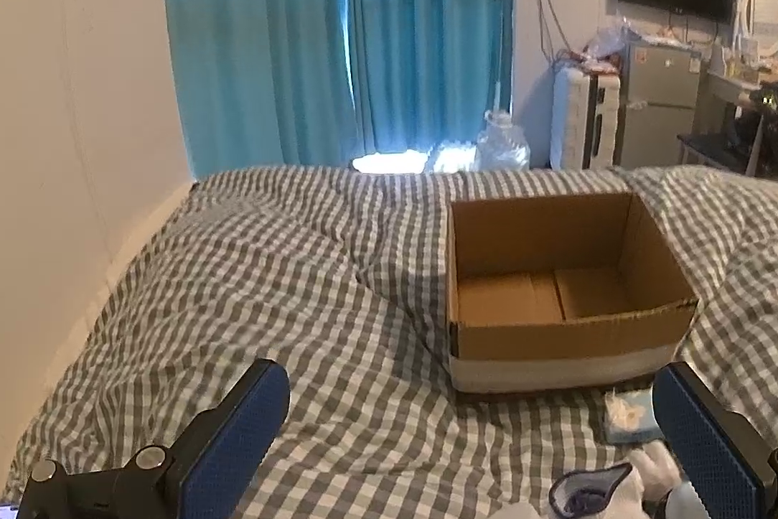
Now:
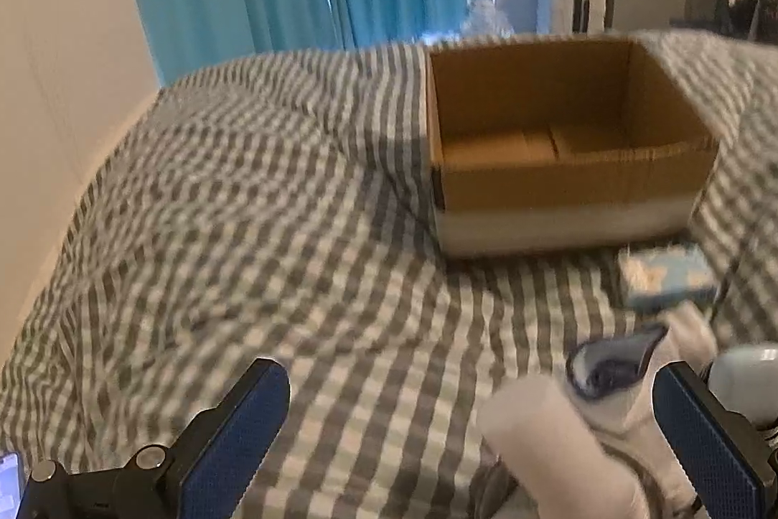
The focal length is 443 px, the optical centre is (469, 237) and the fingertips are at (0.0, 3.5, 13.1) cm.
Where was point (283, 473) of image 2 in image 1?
out of view
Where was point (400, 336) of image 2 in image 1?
[416, 460]
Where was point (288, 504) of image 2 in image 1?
out of view
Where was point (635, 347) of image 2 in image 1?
[606, 480]
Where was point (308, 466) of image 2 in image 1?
out of view
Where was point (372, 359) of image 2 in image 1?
[394, 479]
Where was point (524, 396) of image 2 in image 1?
[515, 513]
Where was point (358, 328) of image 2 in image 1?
[382, 451]
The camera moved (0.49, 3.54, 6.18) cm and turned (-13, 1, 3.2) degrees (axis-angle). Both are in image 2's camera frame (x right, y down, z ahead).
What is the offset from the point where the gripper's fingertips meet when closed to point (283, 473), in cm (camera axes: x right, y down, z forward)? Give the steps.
Same point in image 1: out of view, so can't triangulate
Depth by eye ≈ 15.6 cm
Right of the camera ≈ -7.9 cm
Down from the camera ≈ 10.0 cm
Offset = (right, down, depth) − fingertips = (-7.9, 10.0, 15.6) − (0.0, 3.5, 13.1) = (-7.9, 6.5, 2.5) cm
Would the fingertips close on that exact spot? no
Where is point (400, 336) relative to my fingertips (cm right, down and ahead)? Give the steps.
Same point in image 1: (416, 460)
Lens distortion: too large to triangulate
Depth by eye ≈ 26.2 cm
Right of the camera ≈ -4.2 cm
Down from the camera ≈ 6.0 cm
Offset = (right, down, depth) − fingertips = (-4.2, 6.0, 26.2) − (0.0, 3.5, 13.1) = (-4.2, 2.5, 13.1) cm
Would the fingertips close on that exact spot? no
